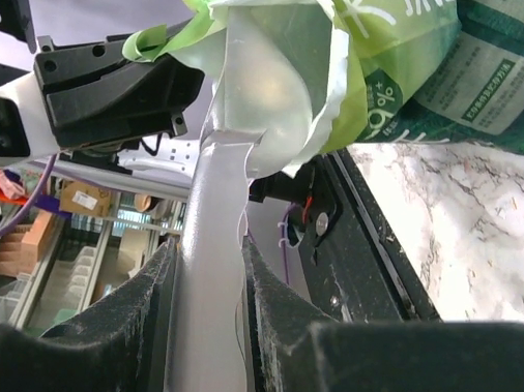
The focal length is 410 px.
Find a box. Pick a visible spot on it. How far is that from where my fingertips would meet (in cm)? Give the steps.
Where the fingertips would meet: at (210, 250), depth ≈ 14.9 cm
Box: at (81, 199), depth ≈ 247.5 cm
Forward = object depth − fingertip depth = 247.5 − 14.9 = 232.6 cm
Right of the fingertips ≈ -88.5 cm
Down from the fingertips ≈ -0.4 cm
Distance = √(forward² + right² + down²) = √(232.6² + (-88.5)² + (-0.4)²) = 248.9 cm
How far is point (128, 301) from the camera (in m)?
0.091
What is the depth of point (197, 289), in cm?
12.3
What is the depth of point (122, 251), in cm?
274.3
